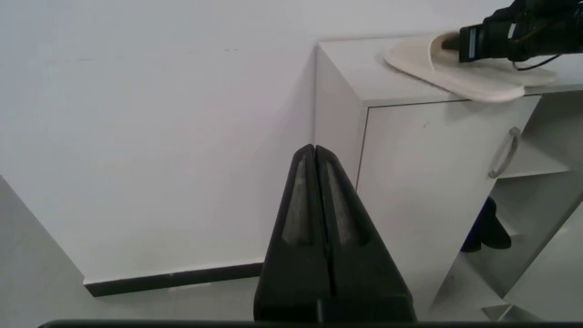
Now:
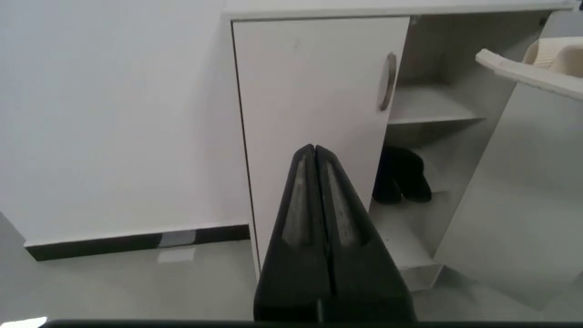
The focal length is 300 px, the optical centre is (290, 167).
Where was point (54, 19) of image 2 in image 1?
[141, 76]
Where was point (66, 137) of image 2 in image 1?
[137, 183]
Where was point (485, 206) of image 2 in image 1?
[566, 253]
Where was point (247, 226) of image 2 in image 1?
hidden
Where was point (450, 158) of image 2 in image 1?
[527, 202]
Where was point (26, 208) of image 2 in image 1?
[88, 248]
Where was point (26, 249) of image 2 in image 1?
[85, 286]
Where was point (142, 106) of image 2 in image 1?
[216, 153]
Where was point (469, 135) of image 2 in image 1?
[554, 183]
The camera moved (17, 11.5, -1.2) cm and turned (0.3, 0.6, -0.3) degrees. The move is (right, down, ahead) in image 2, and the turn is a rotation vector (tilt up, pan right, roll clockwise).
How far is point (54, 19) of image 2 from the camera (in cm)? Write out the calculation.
Match in image 1: (141, 76)
Lens distortion: small
With the camera's turn undone = (141, 76) rotated by (-0.3, -0.6, 0.3) degrees = (138, 76)
Shift in x = 138 − 54 = 84 px
Pixels from centre = 138 − 290 = -152 px
Depth = (focal length × move right − pixels from centre × move ahead) ÷ shift = (300 × 17 − (-152) × (-1.2)) ÷ 84 = (5100 − 182.4) ÷ 84 = 4917.6 ÷ 84 = 58.5 cm
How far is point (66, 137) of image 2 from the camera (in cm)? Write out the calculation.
Match in image 1: (137, 183)
Lens distortion: small
With the camera's turn undone = (137, 183) rotated by (-0.3, -0.6, 0.3) degrees = (133, 184)
Shift in x = 133 − 66 = 67 px
Pixels from centre = 133 − 290 = -157 px
Depth = (focal length × move right − pixels from centre × move ahead) ÷ shift = (300 × 17 − (-157) × (-1.2)) ÷ 67 = (5100 − 188.4) ÷ 67 = 4911.6 ÷ 67 = 73.3 cm
